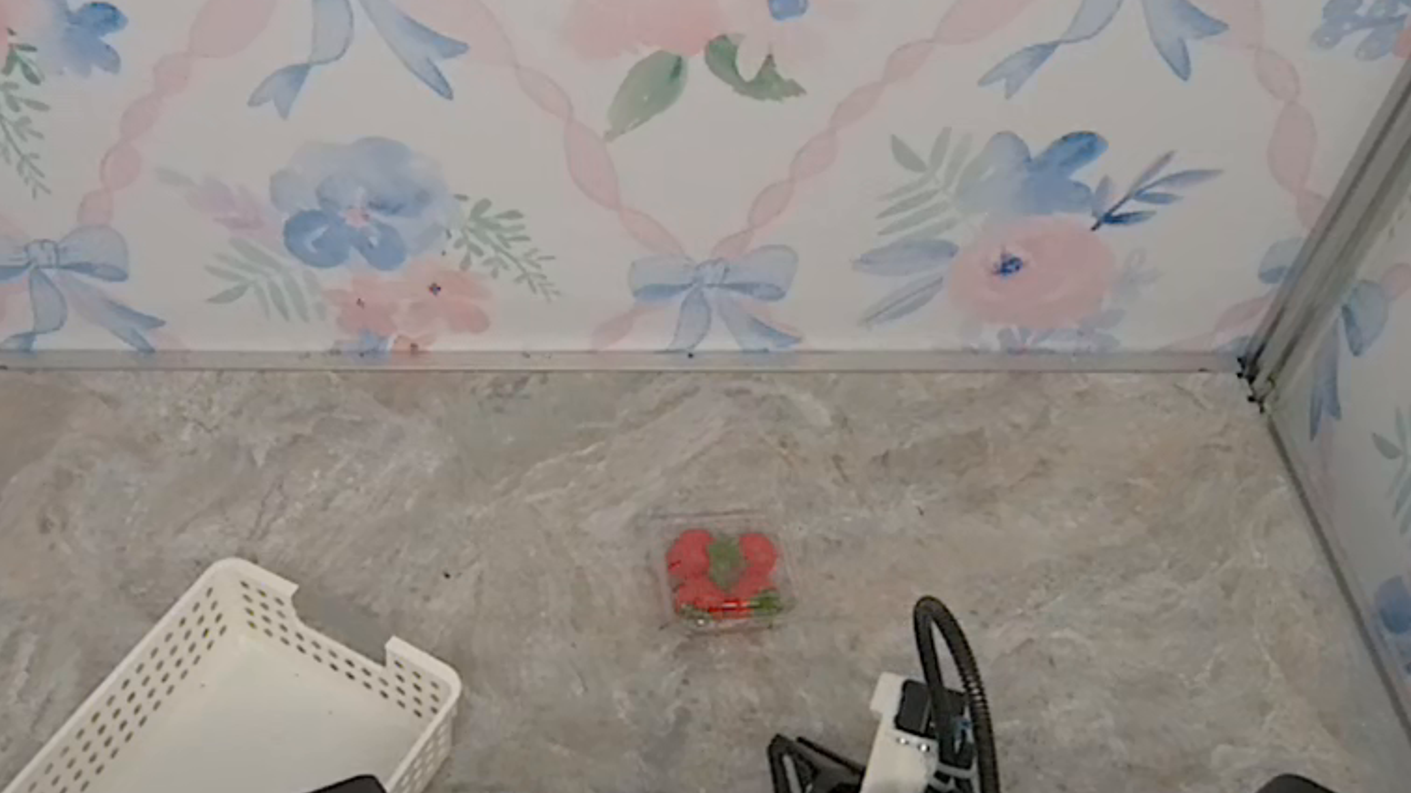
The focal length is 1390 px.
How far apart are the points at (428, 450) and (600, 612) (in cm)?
21.5
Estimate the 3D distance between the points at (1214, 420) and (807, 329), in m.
0.356
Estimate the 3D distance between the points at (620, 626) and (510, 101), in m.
0.412
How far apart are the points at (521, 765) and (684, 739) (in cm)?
11.9
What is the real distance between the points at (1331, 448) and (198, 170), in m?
0.984
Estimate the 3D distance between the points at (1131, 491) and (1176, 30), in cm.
36.1
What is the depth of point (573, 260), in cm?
118.9
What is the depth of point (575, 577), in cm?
109.3
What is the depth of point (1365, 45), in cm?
103.6
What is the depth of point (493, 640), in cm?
105.8
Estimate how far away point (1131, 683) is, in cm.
103.9
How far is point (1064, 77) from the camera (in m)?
1.054
